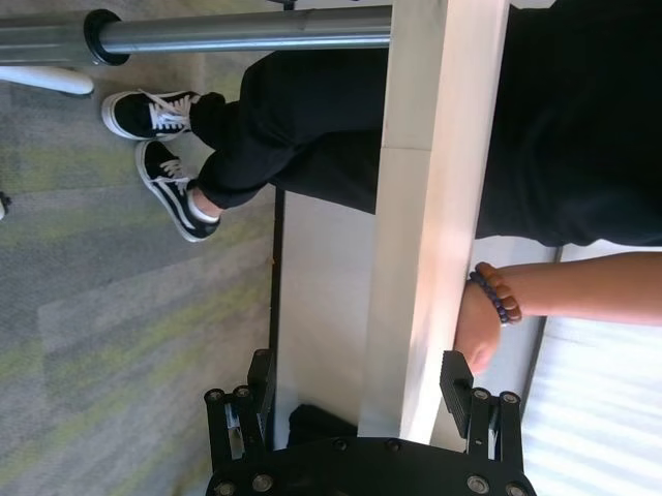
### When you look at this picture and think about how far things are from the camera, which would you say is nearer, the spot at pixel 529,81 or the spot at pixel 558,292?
The spot at pixel 558,292

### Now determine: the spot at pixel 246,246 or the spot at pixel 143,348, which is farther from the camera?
The spot at pixel 246,246

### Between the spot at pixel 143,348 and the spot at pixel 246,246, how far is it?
49.5 centimeters

